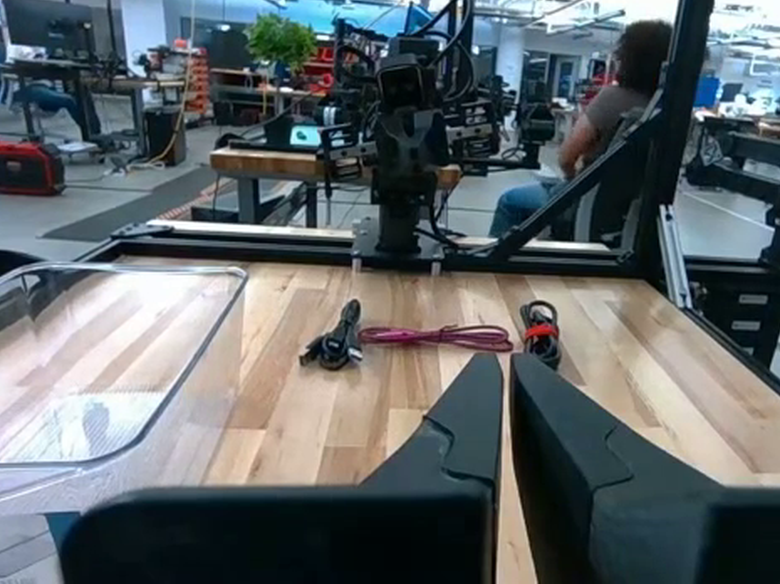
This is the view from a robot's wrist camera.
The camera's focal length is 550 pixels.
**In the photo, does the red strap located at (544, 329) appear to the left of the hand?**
no

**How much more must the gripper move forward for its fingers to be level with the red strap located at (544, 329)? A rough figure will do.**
0.39 metres

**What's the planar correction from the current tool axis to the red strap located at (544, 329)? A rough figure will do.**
0.06 metres right; 0.17 metres down

